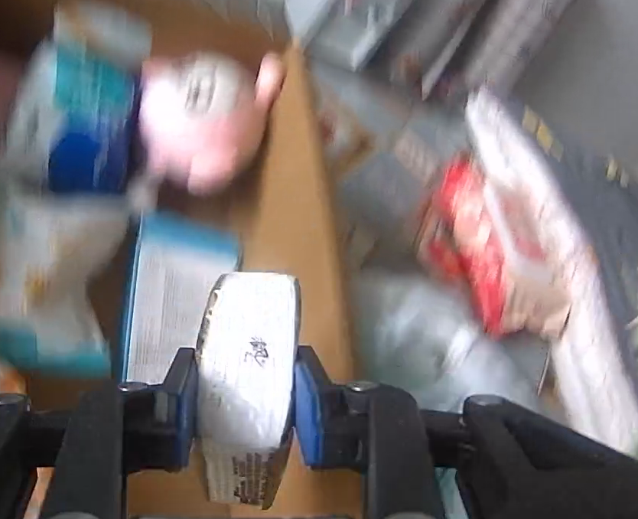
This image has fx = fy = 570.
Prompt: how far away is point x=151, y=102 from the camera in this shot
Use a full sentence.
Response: The camera sees point x=151, y=102 at a depth of 37.4 cm.

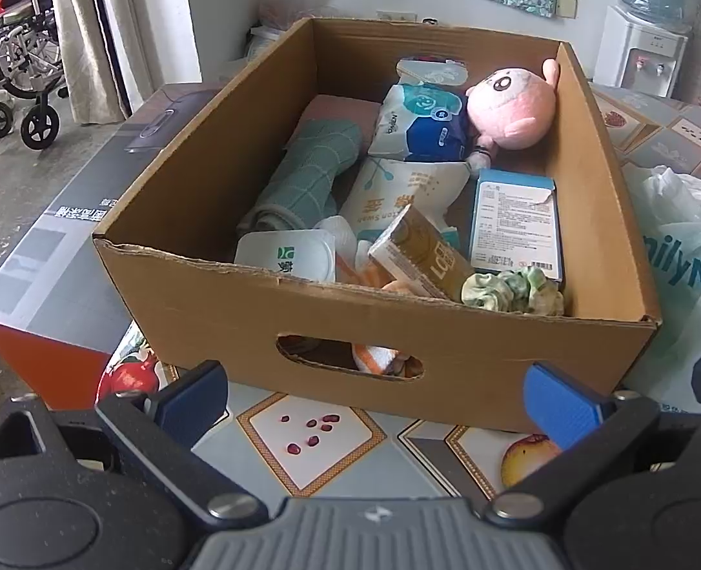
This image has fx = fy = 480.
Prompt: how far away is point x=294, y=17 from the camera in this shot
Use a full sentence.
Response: The camera sees point x=294, y=17 at a depth of 173.9 cm.

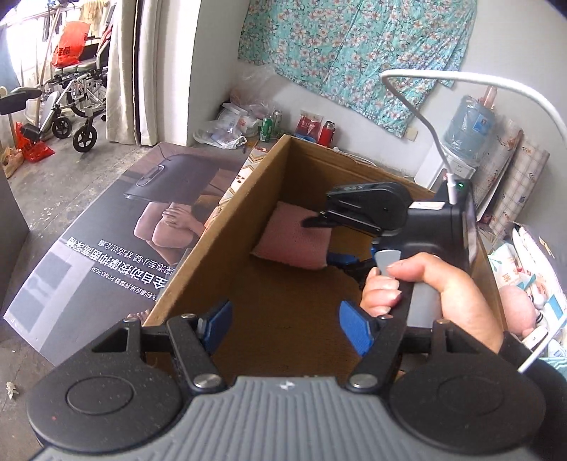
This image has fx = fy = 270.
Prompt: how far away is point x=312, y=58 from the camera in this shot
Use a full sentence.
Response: The camera sees point x=312, y=58 at a depth of 139.4 cm.

